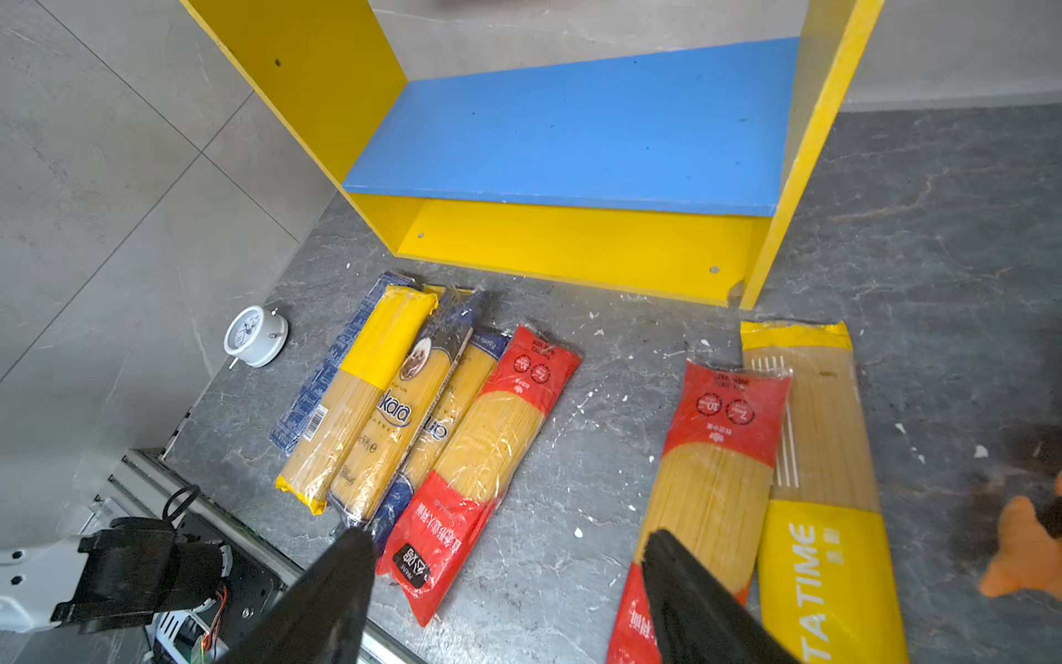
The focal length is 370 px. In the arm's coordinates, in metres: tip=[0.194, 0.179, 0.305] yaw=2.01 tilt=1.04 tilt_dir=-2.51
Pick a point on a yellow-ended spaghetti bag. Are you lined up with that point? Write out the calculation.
Yellow-ended spaghetti bag: at (389, 333)
Going straight down, the gripper lands at: (604, 561)
Gap right in the picture: about -0.228 m
Gap up in the picture: about 0.233 m
Picture right, in the arm's axes = (cos(yaw), sin(yaw)) = (cos(2.01), sin(2.01)) = (-0.425, 0.905)
Picture up, in the arm's axes = (-sin(yaw), cos(yaw)) = (-0.905, -0.425)
Move = gap right * picture right + gap up * picture up = -0.228 * (-0.425, 0.905) + 0.233 * (-0.905, -0.425) = (-0.114, -0.305) m
Target = tip + move = (0.194, 0.179) + (-0.114, -0.305) = (0.080, -0.126) m
Length of the move = sqrt((-0.114)^2 + (-0.305)^2) = 0.326 m
Lined up (within 0.02 m)? 0.326 >= 0.02, so no
